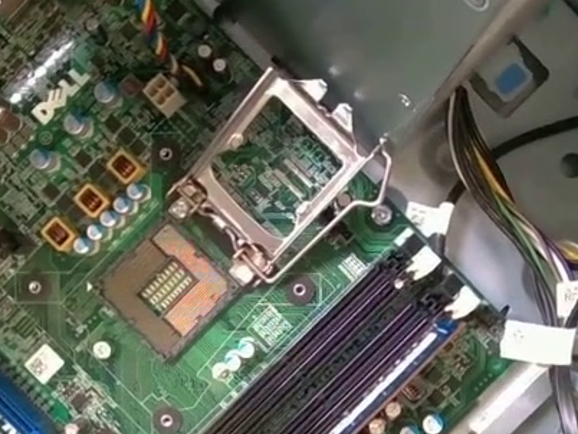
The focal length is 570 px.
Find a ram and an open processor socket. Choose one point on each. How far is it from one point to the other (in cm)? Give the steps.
Ram: pixel (374, 388), depth ~ 21.5 cm
Open processor socket: pixel (168, 286), depth ~ 22.6 cm
Gap across the image ~ 8.9 cm
Depth gap = 22.6 - 21.5 = 1.1 cm
Distance = sqrt(gap across the image**2 + depth gap**2) = sqrt(8.9**2 + 1.1**2) = 9.0 cm
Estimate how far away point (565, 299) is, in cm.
19.6
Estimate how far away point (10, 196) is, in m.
0.226
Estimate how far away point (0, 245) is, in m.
0.215
